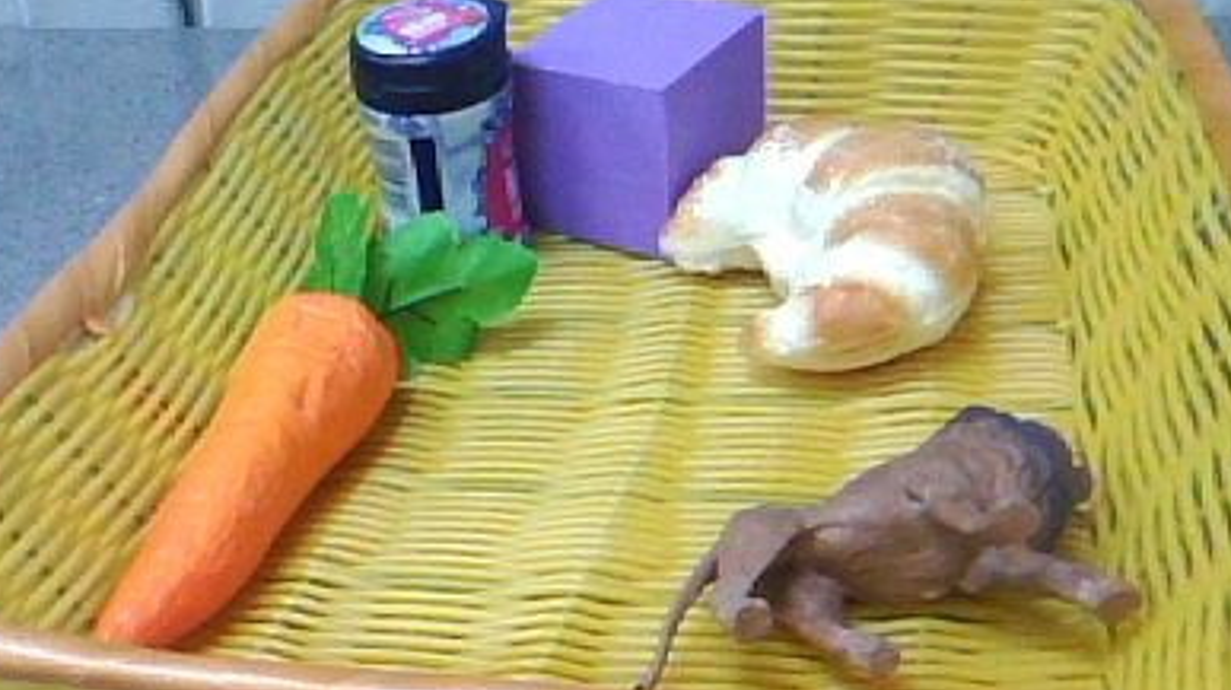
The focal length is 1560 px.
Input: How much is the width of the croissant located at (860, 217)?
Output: About 0.094 m.
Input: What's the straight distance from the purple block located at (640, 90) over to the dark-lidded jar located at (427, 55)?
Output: About 0.065 m.
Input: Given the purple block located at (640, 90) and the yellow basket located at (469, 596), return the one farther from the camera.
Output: The purple block.
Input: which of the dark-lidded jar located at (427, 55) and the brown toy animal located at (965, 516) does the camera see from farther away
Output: The dark-lidded jar.
